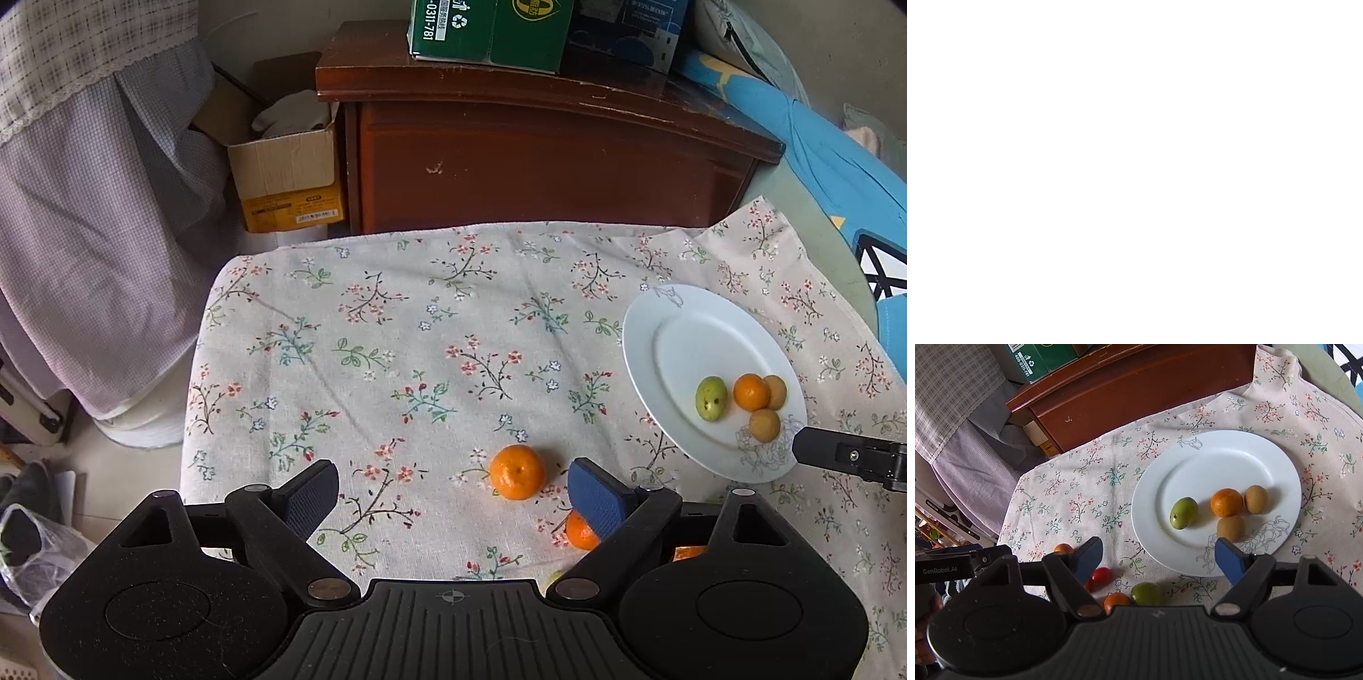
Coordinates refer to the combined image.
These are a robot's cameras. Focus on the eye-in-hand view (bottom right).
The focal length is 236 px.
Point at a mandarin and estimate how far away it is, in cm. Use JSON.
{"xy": [1227, 502], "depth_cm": 23.3}
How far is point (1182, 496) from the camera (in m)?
0.294
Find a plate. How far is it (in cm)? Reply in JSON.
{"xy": [1281, 463], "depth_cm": 25.7}
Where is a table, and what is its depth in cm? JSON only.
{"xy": [1351, 494], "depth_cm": 20.2}
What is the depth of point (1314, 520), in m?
0.207
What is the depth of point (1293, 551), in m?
0.199
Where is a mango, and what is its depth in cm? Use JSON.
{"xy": [1183, 512], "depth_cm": 25.1}
